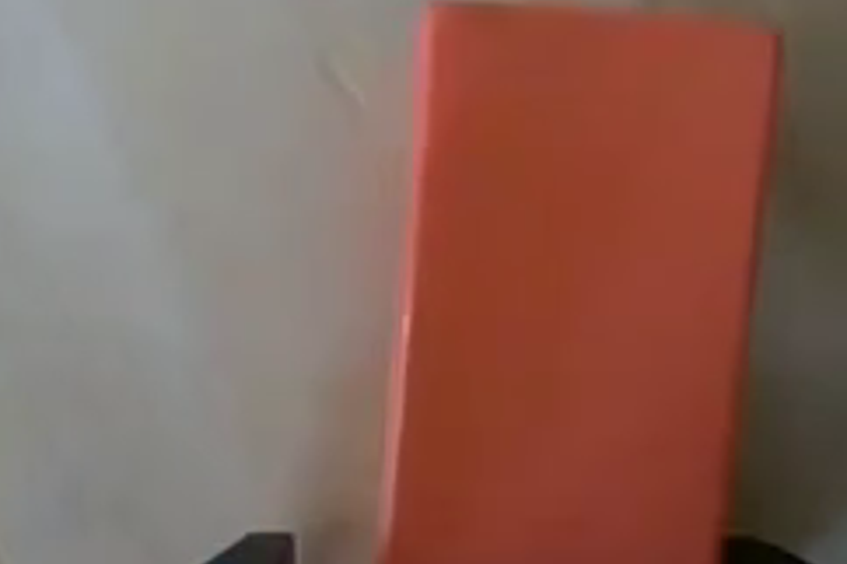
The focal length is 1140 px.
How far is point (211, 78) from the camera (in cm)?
10.7
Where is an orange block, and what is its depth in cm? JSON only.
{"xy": [596, 110], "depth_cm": 8.9}
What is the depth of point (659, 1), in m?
0.105
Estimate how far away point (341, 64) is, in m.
0.107
